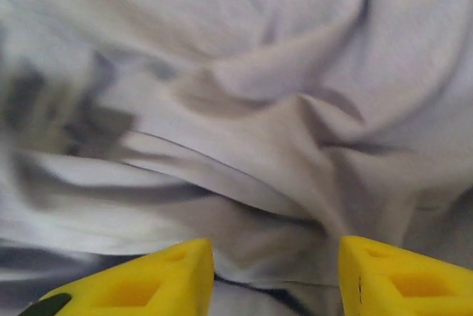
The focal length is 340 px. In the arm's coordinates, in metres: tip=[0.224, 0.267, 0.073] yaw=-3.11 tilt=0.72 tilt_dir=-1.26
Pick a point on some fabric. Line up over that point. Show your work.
Fabric: at (271, 85)
Where the gripper would land: (300, 239)
Error right in the picture ≈ -0.010 m
Error up in the picture ≈ 0.064 m
Picture right, in the arm's axes = (cos(yaw), sin(yaw)) = (cos(-3.11), sin(-3.11)) = (-1.000, -0.032)
Picture up, in the arm's axes = (-sin(yaw), cos(yaw)) = (0.032, -1.000)
Move = error right · picture right + error up · picture up = -0.010 · (-1.000, -0.032) + 0.064 · (0.032, -1.000) = (0.012, -0.064) m
Goal = tip + move = (0.224, 0.267) + (0.012, -0.064) = (0.236, 0.203) m
Distance to move = √(0.012² + (-0.064)²) = 0.065 m
Lined up before the move (within 0.02 m)? 0.065 ≥ 0.02, so no
